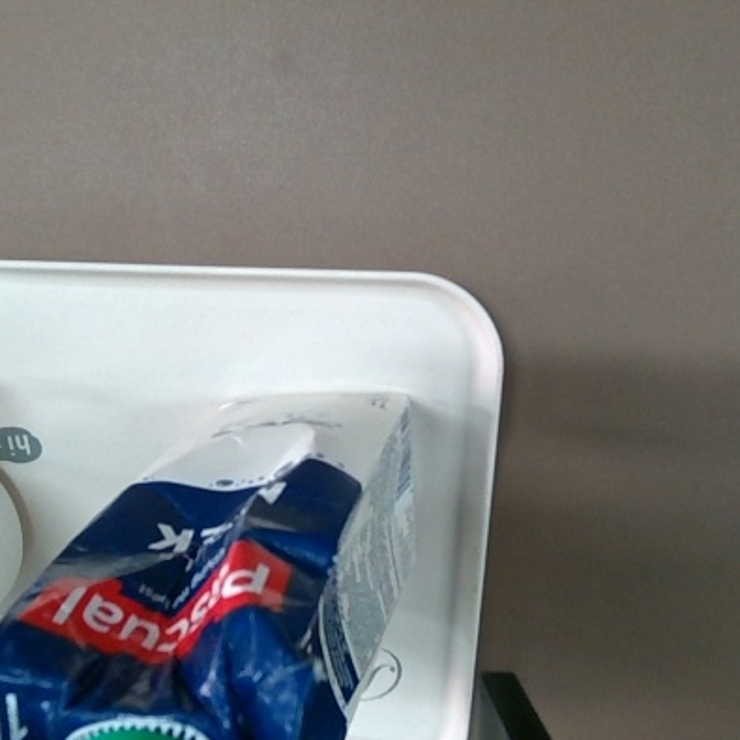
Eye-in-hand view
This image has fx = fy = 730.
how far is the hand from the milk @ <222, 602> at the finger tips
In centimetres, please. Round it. 6 centimetres
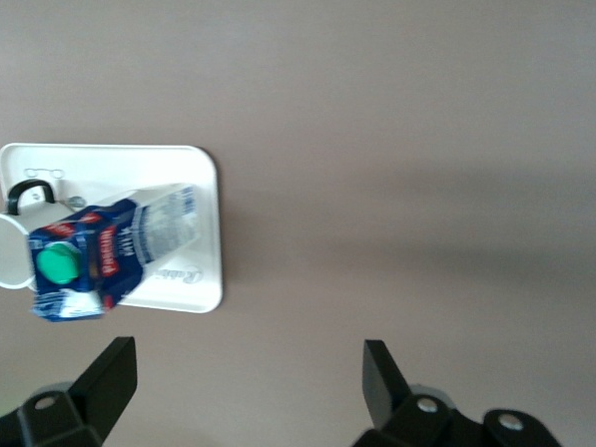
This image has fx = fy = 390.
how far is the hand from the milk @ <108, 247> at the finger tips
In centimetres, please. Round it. 22 centimetres
